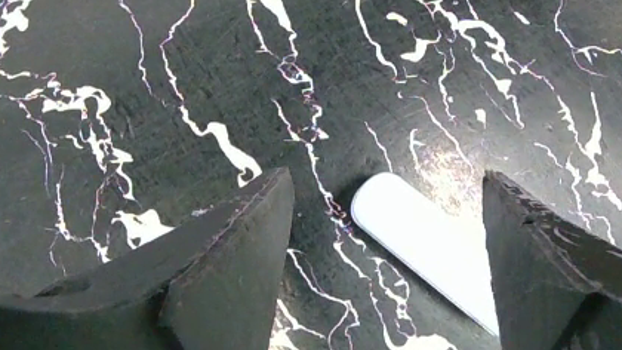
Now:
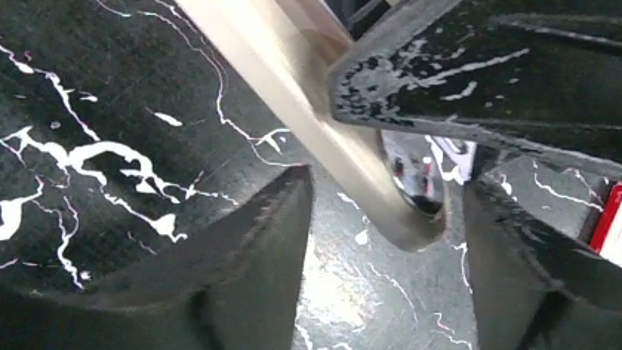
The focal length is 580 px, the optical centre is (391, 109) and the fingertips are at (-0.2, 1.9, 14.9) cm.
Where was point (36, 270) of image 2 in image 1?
[425, 85]
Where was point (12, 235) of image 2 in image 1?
[418, 60]
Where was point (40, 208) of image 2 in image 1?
[436, 50]
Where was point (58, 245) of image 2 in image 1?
[440, 75]
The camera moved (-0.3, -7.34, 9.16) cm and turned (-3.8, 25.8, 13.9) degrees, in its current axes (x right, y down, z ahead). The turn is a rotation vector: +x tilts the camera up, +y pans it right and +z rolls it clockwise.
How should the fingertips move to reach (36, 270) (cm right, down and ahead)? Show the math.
In image 1: (425, 85)
Lens distortion: small
Corrected for the turn = (425, 85) rotated by (3.8, -25.8, -13.9) degrees = (141, 68)
Disparity in y = 68 − 270 = -202 px
Pixels from centre = 68 − 109 = -41 px
Depth = (focal length × move down − pixels from centre × move ahead) ÷ disparity = (580 × (-7.34) − (-41) × 9.16) ÷ (-202) = (-4257.2 − (-375.56)) ÷ (-202) = -3881.64 ÷ (-202) = 19.2 cm
Right of the camera ≈ -11.9 cm
Down from the camera ≈ 5.4 cm
Offset = (right, down, depth) − fingertips = (-11.9, 5.4, 19.2) − (-0.2, 1.9, 14.9) = (-11.7, 3.5, 4.3) cm
Between the fingers? no
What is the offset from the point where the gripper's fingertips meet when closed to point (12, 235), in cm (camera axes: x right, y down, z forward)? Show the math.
In image 1: (418, 60)
Lens distortion: small
Corrected for the turn = (418, 60) rotated by (3.8, -25.8, -13.9) degrees = (125, 43)
Disparity in y = 43 − 235 = -192 px
Pixels from centre = 43 − 109 = -66 px
Depth = (focal length × move down − pixels from centre × move ahead) ÷ disparity = (580 × (-7.34) − (-66) × 9.16) ÷ (-192) = (-4257.2 − (-604.56)) ÷ (-192) = -3652.64 ÷ (-192) = 19.0 cm
Right of the camera ≈ -12.6 cm
Down from the camera ≈ 4.2 cm
Offset = (right, down, depth) − fingertips = (-12.6, 4.2, 19.0) − (-0.2, 1.9, 14.9) = (-12.4, 2.3, 4.1) cm
Between the fingers? no
